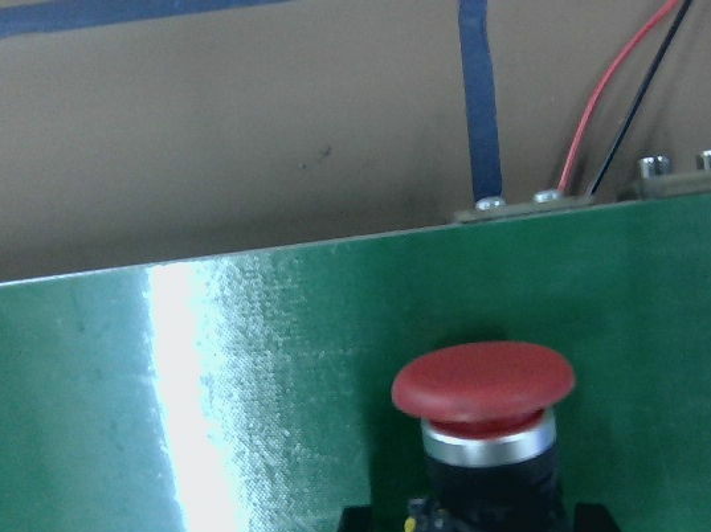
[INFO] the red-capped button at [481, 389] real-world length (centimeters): 4.0
